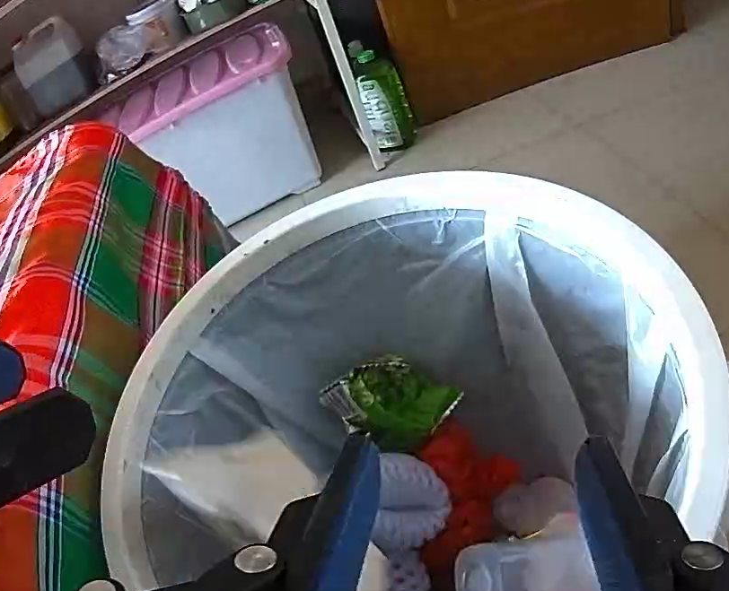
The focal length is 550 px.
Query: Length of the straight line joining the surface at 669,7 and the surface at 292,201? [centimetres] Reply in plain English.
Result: My estimate is 108.6 centimetres.
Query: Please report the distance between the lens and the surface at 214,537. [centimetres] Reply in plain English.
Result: Roughly 22.8 centimetres from the viewpoint.
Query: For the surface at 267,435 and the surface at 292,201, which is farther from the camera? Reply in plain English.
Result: Looks like the surface at 292,201.
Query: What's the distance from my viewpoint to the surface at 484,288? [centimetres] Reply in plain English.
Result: Around 27.4 centimetres.
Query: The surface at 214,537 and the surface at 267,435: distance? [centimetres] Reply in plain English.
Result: It comes to 6.6 centimetres.
